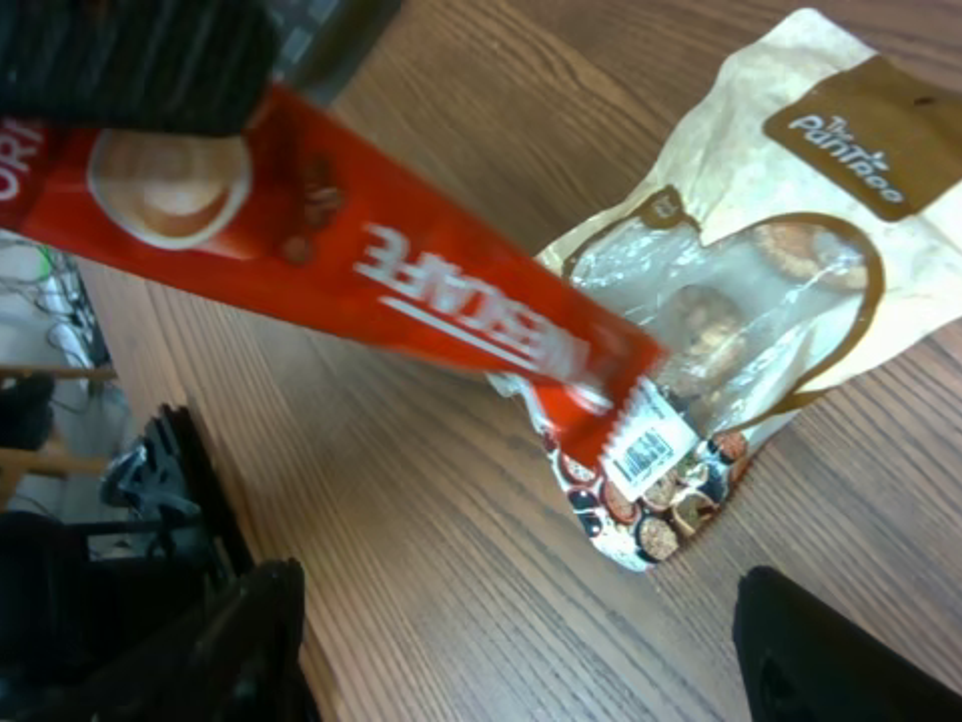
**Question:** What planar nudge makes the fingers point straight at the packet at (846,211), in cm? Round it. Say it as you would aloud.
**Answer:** right: twelve centimetres and up: two centimetres

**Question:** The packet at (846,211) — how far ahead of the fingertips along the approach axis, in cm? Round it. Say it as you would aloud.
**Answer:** seventeen centimetres

